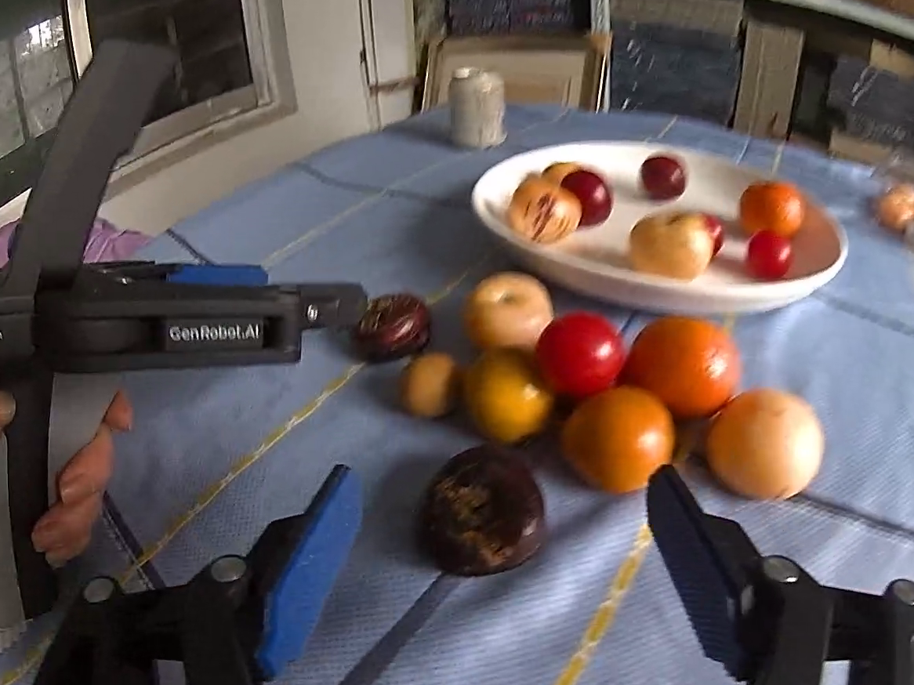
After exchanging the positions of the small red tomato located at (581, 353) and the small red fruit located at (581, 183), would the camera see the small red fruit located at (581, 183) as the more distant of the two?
no
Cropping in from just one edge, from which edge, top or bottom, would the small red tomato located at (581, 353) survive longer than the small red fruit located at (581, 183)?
top
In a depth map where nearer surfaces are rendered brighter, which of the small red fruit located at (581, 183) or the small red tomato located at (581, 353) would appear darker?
the small red fruit
